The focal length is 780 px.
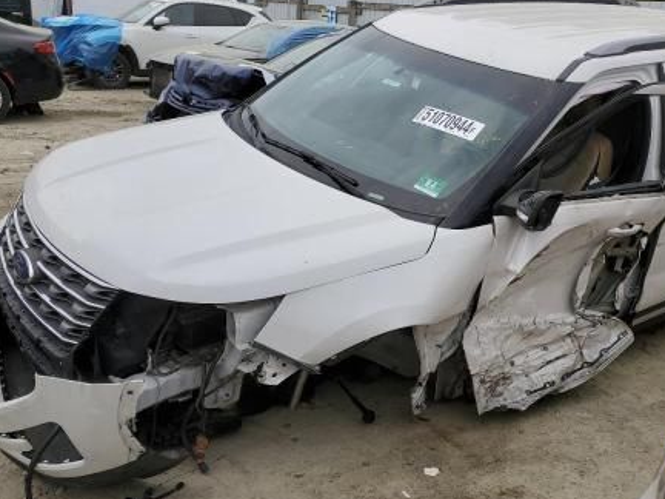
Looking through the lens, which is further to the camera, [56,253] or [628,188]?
[628,188]

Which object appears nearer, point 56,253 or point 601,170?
point 56,253

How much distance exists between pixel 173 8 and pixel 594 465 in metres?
11.3

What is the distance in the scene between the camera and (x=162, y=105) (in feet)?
23.1

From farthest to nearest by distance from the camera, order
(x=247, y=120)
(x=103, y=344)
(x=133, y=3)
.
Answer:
1. (x=133, y=3)
2. (x=247, y=120)
3. (x=103, y=344)

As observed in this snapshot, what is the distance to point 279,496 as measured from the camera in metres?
2.91

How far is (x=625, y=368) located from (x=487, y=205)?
1683 mm

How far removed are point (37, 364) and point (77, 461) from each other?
340 mm

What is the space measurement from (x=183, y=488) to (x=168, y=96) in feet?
15.7

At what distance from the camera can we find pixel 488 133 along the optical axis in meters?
3.15

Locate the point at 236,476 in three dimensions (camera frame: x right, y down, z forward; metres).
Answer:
(-0.36, 0.86, 3.01)

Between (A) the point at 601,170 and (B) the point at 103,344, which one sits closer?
(B) the point at 103,344

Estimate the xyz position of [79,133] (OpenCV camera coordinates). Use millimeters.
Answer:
(-2904, -1339, 9241)

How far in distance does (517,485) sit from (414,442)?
0.46 meters

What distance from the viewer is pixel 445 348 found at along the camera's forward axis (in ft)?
10.0

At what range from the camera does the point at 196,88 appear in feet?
22.7

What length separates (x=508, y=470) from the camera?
3.13m

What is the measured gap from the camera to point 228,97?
6813 mm

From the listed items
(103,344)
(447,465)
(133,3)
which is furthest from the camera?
(133,3)

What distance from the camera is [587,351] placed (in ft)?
11.5

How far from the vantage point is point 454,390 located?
3.36 meters

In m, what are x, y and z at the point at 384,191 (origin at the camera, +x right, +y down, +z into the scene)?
(0.20, -0.22, 3.03)

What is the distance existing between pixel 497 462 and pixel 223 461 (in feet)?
3.63
